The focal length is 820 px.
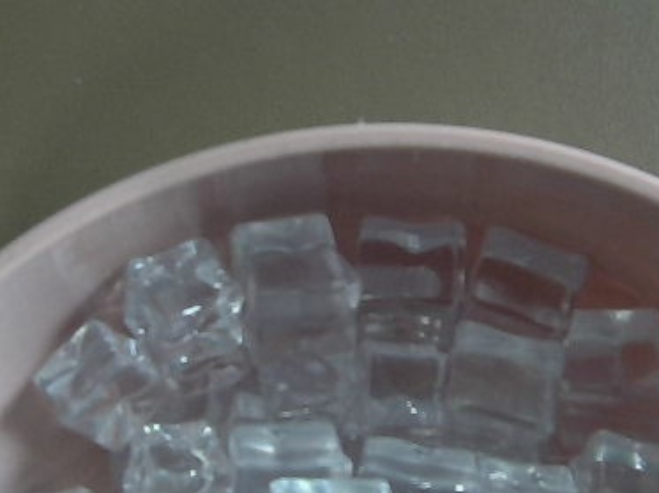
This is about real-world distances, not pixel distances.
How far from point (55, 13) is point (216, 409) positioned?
117 mm

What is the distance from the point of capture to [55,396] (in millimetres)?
169

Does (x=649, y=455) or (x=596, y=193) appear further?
(x=649, y=455)

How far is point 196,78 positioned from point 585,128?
104 millimetres

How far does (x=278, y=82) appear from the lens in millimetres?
217

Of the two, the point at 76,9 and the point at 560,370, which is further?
the point at 76,9

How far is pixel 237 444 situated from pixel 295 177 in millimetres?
63

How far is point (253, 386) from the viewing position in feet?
0.561

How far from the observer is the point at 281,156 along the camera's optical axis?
121 mm

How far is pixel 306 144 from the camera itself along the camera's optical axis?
0.393ft

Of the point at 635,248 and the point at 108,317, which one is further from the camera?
the point at 108,317

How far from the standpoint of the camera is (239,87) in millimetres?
218

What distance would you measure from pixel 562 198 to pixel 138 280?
0.083 m

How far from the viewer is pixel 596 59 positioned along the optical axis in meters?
0.211

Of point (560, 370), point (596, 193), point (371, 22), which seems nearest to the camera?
point (596, 193)

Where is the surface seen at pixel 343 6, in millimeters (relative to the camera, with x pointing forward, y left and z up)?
(214, -4, 63)

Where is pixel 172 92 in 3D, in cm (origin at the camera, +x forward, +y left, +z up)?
(21.9, 4.2, 4.1)

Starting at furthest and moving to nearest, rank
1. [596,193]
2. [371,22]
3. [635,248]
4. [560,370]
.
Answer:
[371,22] > [560,370] > [635,248] > [596,193]

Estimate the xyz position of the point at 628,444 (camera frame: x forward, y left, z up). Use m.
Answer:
(0.163, -0.060, -0.040)

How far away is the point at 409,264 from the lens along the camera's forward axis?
173 mm

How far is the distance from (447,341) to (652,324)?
0.143ft

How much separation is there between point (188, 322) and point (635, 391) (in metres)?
0.093

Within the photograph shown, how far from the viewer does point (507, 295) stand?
6.80 inches
